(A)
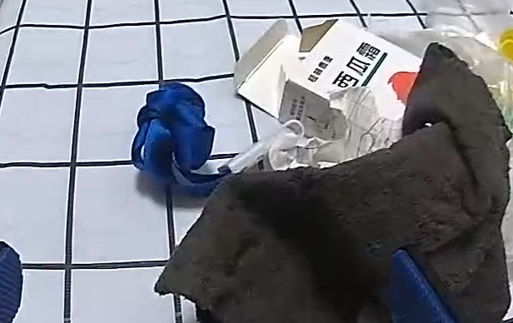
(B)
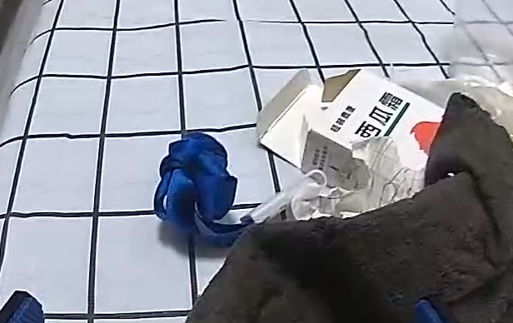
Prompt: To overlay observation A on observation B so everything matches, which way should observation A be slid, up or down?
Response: down

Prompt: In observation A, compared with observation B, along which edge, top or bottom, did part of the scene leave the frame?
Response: top

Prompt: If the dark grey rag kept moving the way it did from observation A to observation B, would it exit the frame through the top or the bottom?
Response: the bottom

